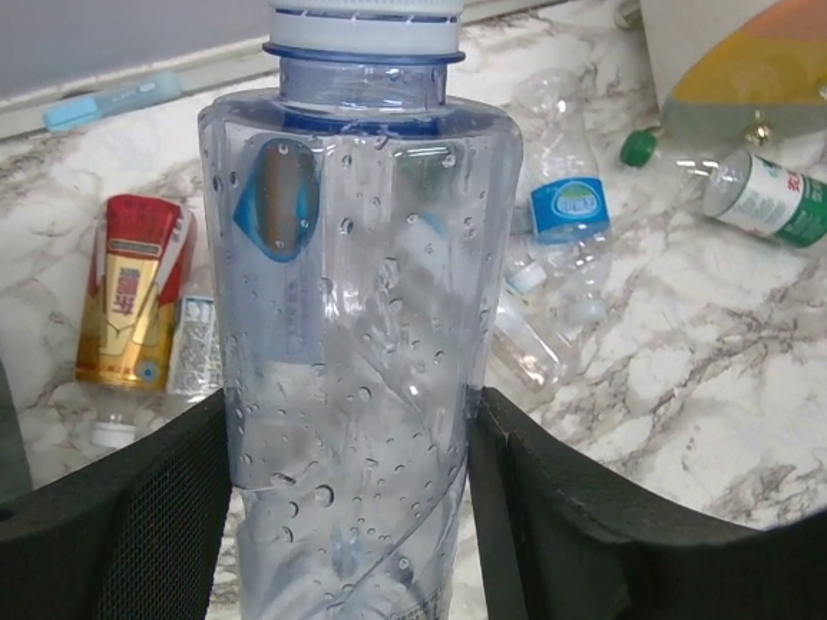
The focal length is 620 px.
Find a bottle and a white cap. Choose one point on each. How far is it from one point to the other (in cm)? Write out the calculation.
Bottle: at (758, 198), depth ≈ 54.2 cm
White cap: at (349, 12), depth ≈ 9.2 cm
Gap in the image plane ≈ 34.2 cm
Depth gap = 54.2 - 9.2 = 45.0 cm
Distance = sqrt(gap in the image plane^2 + depth gap^2) = sqrt(34.2^2 + 45.0^2) = 56.5 cm
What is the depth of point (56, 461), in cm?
47.1
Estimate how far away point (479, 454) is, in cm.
13.2
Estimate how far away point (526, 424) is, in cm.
11.5
